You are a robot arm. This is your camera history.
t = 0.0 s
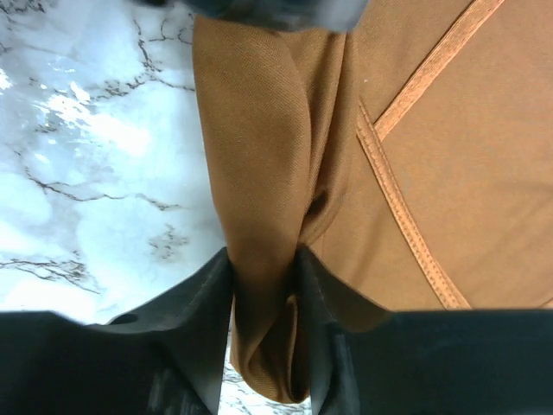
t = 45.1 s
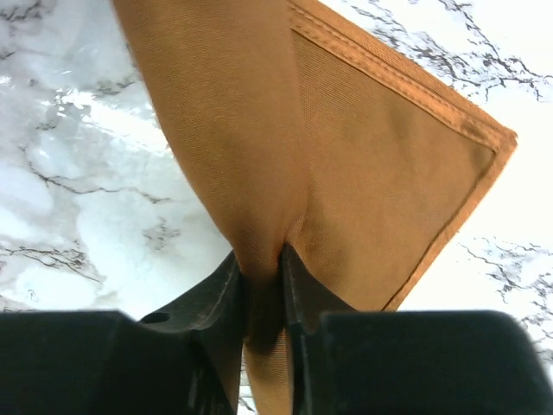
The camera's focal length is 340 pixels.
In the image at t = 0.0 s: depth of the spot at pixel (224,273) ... 12.1 cm
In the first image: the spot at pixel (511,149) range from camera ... 15.4 cm
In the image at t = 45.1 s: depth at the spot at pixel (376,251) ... 16.5 cm
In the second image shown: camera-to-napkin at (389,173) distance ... 15.0 cm
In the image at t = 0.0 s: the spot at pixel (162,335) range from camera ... 6.1 cm
